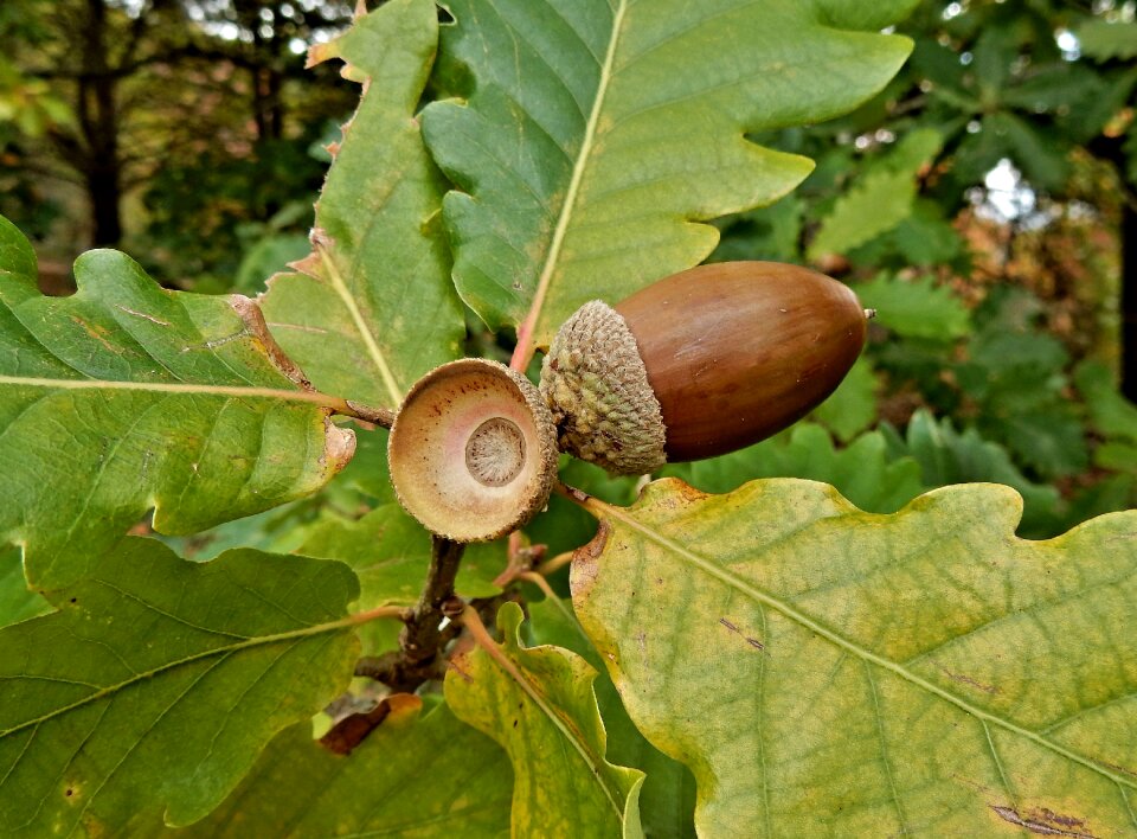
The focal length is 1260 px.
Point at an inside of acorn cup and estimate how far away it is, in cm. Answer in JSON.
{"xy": [467, 452], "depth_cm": 12.2}
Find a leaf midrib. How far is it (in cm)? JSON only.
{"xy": [553, 718], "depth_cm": 11.9}
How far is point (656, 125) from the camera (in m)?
0.134
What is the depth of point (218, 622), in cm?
12.2
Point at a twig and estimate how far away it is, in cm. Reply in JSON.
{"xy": [431, 603], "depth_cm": 13.1}
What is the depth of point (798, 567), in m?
0.112
